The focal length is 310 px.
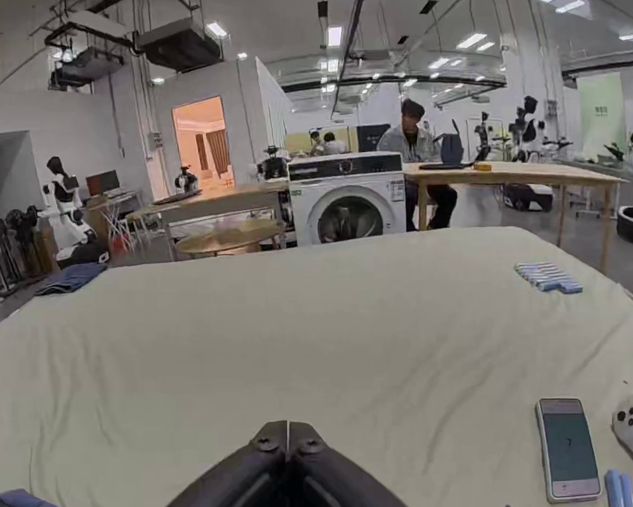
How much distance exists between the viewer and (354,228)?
1670mm

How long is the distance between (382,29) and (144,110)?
269.40 inches

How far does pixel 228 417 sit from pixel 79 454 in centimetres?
25.2

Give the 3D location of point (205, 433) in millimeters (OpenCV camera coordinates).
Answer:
(-153, 252, 367)

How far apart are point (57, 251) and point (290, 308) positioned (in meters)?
5.221

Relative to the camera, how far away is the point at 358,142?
7957 mm

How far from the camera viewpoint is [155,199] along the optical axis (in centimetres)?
579.7

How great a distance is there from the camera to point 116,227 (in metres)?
4.194

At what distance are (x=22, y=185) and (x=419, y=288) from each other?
5.942m

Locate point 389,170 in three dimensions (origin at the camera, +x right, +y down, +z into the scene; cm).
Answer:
(37.4, -42.5, 153.9)

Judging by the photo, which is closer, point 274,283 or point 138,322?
point 138,322

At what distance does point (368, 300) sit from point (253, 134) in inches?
244.46

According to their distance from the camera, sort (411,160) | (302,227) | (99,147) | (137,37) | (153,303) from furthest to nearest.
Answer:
(99,147) > (137,37) > (411,160) > (302,227) > (153,303)

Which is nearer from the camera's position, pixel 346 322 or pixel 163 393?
pixel 163 393

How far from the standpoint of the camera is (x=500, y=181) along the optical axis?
154.7 centimetres

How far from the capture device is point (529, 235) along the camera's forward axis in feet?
3.300

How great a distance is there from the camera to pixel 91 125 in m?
4.700

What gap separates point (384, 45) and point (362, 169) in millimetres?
8673

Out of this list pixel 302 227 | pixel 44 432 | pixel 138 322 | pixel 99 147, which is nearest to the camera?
pixel 44 432

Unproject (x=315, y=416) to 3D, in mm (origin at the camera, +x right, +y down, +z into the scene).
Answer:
(1, 225, 392)

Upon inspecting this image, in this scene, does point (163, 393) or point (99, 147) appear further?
point (99, 147)

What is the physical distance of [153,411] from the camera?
404 mm

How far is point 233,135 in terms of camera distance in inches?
241.97
